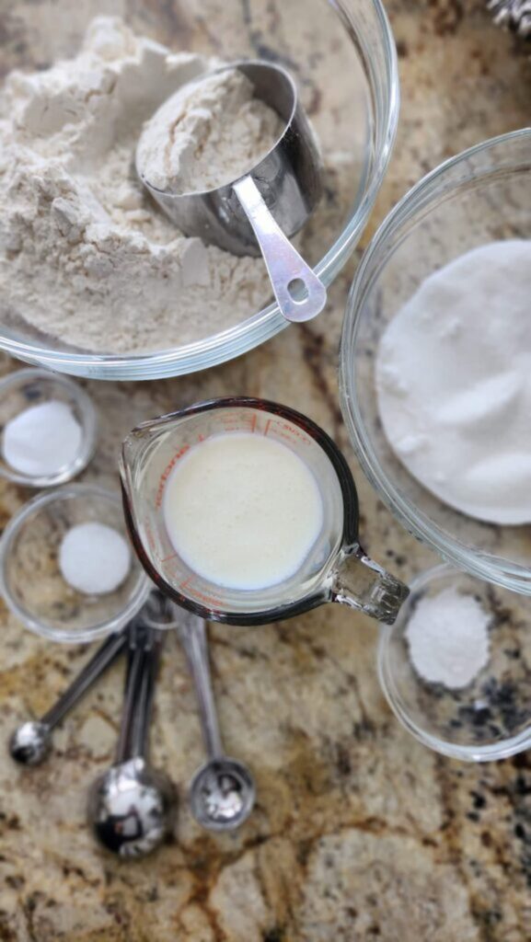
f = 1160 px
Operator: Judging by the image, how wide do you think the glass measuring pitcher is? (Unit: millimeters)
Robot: 98
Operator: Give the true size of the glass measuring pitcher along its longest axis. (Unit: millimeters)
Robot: 140
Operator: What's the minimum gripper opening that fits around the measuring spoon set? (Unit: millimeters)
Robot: 106
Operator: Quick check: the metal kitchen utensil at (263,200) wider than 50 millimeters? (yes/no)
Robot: yes
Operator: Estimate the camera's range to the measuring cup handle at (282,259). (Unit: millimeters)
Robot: 491
